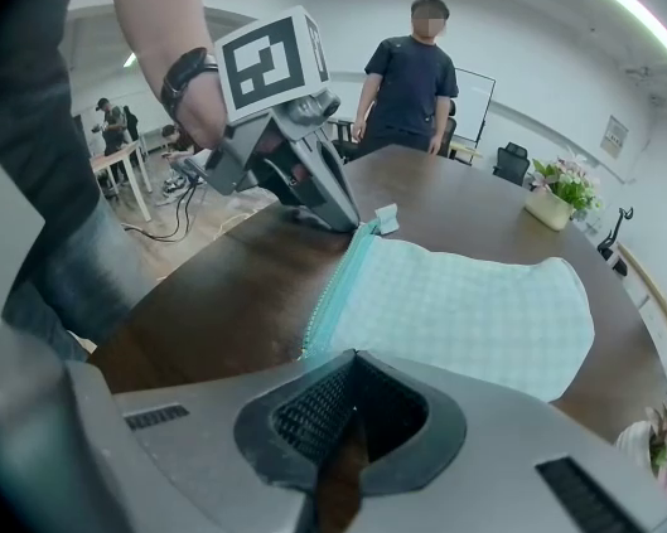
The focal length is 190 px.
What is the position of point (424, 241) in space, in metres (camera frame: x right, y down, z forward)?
(0.109, -0.030, 0.212)

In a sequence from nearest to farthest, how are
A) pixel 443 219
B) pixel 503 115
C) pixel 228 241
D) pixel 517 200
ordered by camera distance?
pixel 228 241
pixel 443 219
pixel 517 200
pixel 503 115

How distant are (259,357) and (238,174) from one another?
153 mm

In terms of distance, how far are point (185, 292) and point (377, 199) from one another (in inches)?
10.68

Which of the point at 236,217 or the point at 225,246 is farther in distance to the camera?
the point at 236,217

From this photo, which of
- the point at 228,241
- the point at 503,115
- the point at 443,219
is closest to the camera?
the point at 228,241

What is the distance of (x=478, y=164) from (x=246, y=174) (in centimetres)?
336.1

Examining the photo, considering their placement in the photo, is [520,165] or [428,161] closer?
[428,161]

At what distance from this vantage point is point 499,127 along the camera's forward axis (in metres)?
1.70

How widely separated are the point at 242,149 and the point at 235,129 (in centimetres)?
1.6

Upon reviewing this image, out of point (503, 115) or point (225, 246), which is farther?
point (503, 115)

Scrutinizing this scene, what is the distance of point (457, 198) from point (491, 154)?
3051 mm

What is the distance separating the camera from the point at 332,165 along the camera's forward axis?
0.19 metres

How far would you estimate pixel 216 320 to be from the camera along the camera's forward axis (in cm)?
13.3

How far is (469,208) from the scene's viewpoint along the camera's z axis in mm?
299

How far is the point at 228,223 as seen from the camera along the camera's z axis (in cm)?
164.2

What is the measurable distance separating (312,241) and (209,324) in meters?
0.12

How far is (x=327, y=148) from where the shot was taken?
178mm

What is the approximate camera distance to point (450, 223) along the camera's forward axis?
0.814ft

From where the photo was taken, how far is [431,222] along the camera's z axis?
0.25 metres

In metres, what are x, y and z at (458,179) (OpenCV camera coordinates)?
(0.347, -0.246, 0.436)

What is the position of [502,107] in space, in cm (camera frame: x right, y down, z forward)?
(225.7, -221.0, 150.8)

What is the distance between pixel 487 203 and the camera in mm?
335
